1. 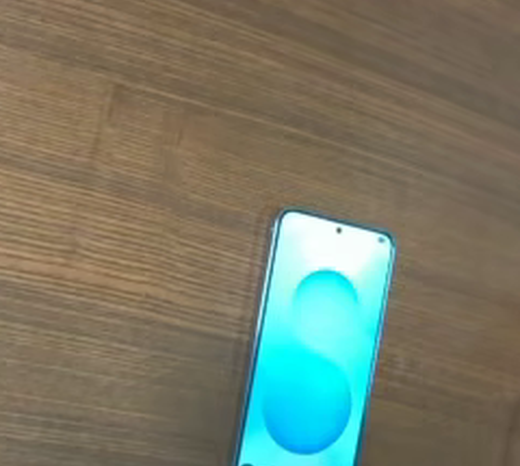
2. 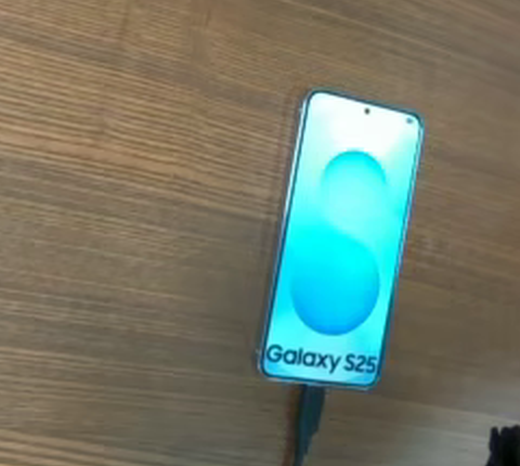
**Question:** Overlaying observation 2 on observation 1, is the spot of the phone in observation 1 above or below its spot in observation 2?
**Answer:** Below.

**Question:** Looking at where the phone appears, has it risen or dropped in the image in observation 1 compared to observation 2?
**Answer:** Dropped.

